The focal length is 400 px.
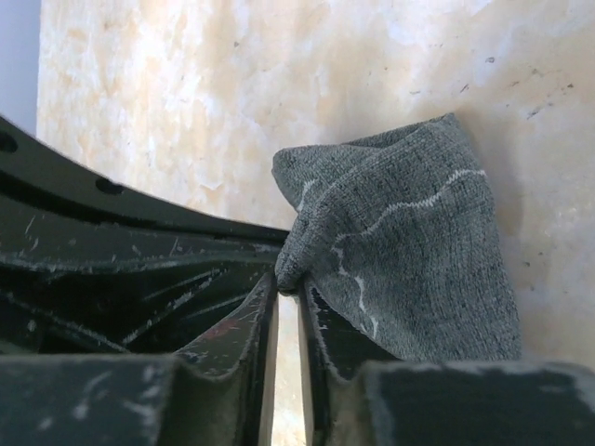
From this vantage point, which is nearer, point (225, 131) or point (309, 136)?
point (309, 136)

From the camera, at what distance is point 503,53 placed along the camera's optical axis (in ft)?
0.446

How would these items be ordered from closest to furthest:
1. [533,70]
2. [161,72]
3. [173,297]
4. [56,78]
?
[533,70], [173,297], [161,72], [56,78]

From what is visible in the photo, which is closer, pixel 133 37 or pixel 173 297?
pixel 173 297

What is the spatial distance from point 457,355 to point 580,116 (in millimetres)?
86

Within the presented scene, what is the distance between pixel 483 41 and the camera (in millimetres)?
140

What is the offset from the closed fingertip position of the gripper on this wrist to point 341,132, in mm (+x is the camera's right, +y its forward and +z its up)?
(24, 38, 63)

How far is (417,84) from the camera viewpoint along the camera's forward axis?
6.24 inches

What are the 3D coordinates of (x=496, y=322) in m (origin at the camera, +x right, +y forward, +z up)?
(0.066, 0.131, -0.033)

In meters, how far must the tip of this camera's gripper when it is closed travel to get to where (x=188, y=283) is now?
0.037

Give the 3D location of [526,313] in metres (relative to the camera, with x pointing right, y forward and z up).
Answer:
(0.078, 0.134, -0.031)

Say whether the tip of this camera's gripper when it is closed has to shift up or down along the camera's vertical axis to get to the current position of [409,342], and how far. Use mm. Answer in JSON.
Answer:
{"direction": "down", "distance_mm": 22}

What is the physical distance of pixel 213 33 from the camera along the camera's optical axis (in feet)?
0.837

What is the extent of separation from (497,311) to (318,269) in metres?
0.061

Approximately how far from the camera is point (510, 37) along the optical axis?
13.4cm

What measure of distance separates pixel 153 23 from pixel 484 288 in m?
0.306

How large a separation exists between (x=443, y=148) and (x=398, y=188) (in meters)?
0.019

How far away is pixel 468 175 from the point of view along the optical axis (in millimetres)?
127

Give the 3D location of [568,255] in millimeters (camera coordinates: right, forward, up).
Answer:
(86, 125, -10)

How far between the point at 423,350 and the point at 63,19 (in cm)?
53.4

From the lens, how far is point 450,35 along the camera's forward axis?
0.149m

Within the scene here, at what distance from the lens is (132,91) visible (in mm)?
345

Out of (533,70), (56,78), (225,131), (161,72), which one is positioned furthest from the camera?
(56,78)

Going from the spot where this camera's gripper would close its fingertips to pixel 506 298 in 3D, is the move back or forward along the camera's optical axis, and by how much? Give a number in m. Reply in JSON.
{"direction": "back", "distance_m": 0.019}

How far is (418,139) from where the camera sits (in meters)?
0.132

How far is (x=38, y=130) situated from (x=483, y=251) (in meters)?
0.631

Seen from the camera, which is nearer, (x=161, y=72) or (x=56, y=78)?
(x=161, y=72)
